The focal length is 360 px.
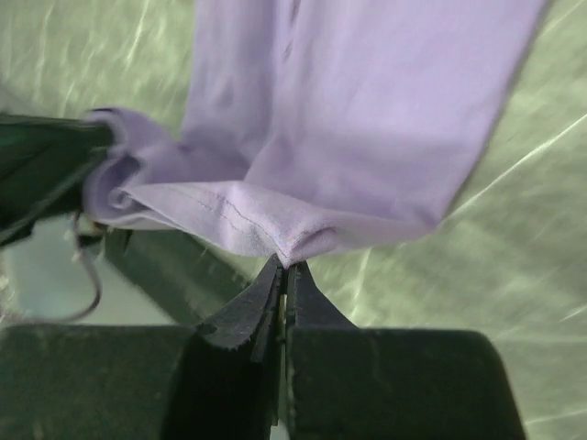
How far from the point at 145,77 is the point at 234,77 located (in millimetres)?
114

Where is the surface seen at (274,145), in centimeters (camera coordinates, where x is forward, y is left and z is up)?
(25.5, 1.8, 5.1)

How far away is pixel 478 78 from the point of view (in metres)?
0.178

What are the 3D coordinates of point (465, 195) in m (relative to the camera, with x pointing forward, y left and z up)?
(0.198, -0.091, 0.012)

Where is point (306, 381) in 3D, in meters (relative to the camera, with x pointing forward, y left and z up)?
(0.031, -0.001, -0.014)

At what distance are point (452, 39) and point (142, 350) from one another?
201mm

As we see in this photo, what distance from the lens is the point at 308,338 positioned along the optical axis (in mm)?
33

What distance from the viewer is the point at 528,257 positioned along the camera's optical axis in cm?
18.8

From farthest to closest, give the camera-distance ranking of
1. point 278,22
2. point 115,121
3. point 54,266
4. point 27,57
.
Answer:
point 54,266 > point 27,57 > point 278,22 > point 115,121

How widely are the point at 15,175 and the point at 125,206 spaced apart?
55 millimetres

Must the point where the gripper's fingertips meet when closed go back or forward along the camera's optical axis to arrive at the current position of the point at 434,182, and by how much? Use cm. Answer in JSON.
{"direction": "forward", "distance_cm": 5.3}

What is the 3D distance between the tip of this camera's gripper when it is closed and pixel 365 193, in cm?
9.4

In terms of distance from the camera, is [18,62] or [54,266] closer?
[18,62]

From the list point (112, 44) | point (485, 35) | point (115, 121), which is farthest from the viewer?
point (112, 44)

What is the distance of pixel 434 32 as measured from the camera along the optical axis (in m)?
0.184

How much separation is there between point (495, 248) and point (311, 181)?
0.119 metres

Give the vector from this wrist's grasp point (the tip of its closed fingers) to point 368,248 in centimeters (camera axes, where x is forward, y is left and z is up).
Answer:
(9.3, -5.1, -0.2)

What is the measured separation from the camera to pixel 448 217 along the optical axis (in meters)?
0.206

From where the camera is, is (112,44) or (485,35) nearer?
(485,35)

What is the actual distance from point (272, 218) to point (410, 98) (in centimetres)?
11.4

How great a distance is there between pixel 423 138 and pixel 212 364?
18.9 cm

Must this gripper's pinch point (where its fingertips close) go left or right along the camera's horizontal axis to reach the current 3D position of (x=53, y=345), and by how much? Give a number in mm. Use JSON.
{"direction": "left", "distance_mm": 17}

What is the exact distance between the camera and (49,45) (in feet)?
1.318

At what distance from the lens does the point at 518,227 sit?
18.7cm

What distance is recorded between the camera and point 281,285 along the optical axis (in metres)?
0.108

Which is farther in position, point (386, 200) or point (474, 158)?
point (386, 200)

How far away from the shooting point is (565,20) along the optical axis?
6.10 inches
